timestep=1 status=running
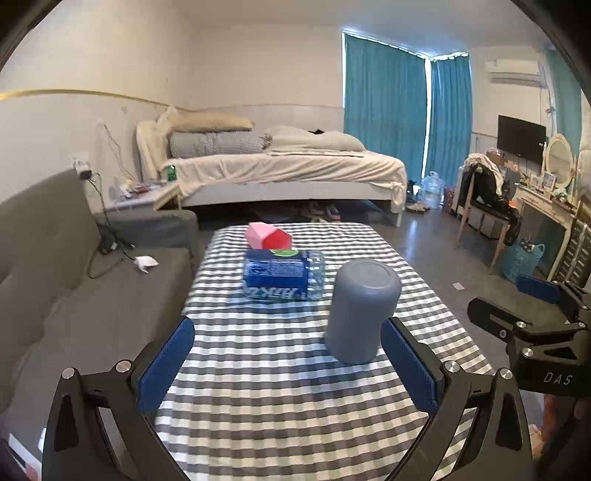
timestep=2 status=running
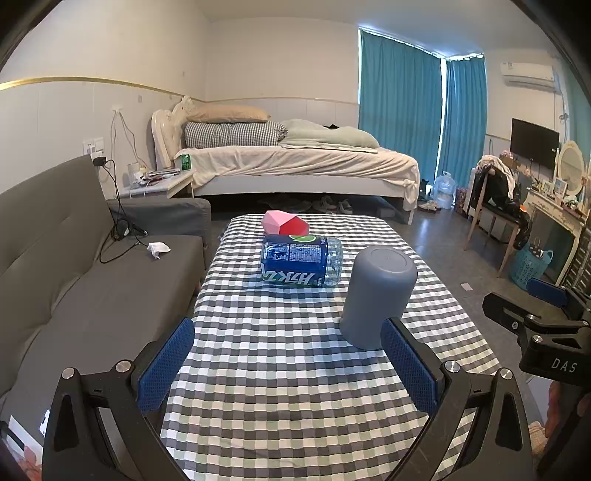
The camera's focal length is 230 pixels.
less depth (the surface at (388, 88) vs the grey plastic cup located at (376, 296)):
the grey plastic cup located at (376, 296)
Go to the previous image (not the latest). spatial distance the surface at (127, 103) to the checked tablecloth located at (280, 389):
188.8 centimeters
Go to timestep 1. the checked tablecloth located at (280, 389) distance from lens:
20.2 centimeters
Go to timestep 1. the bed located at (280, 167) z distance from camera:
158.8 centimeters
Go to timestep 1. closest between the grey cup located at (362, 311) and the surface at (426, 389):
the surface at (426, 389)
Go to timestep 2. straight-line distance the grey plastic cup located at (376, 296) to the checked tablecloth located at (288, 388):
12.3 centimeters
